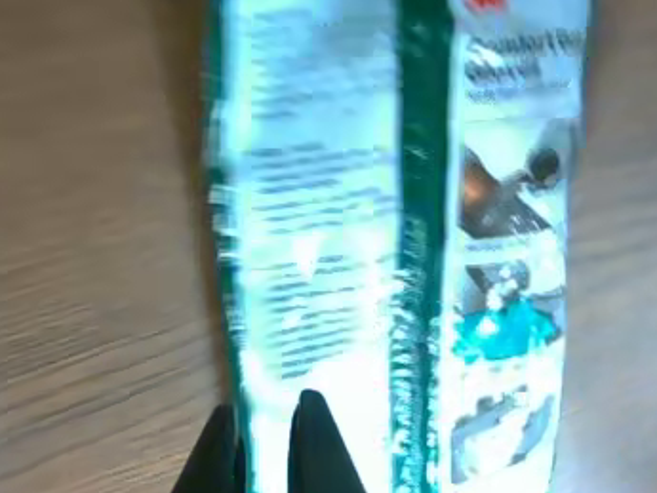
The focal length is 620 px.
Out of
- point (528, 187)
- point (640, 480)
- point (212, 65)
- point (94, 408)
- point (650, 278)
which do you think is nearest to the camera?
point (212, 65)

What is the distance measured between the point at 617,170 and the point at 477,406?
0.351 ft

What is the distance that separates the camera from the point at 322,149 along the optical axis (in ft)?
0.579

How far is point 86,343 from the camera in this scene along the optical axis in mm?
174

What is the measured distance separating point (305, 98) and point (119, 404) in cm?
10.7

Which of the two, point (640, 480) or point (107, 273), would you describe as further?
point (640, 480)

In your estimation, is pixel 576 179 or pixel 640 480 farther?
pixel 640 480

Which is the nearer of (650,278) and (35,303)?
(35,303)

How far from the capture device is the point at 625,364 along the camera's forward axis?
294mm

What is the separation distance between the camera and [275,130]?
0.170 meters

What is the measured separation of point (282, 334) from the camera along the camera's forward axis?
7.55 inches

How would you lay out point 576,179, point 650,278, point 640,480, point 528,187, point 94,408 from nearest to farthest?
point 94,408 → point 528,187 → point 576,179 → point 650,278 → point 640,480

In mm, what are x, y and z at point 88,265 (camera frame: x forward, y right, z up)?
(167, -67, -5)

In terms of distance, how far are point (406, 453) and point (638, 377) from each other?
13.5 centimetres

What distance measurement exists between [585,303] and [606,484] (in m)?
0.106

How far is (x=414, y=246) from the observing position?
201 mm

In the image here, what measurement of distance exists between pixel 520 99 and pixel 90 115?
131mm

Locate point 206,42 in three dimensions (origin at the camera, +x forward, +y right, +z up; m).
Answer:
(0.159, -0.032, 0.054)

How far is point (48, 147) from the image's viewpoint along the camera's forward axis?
0.153m

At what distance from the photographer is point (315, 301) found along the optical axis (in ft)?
0.631

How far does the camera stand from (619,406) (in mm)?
303

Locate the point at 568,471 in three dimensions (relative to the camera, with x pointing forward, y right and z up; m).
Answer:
(0.300, 0.108, -0.102)

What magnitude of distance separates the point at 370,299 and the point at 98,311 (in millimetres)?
84
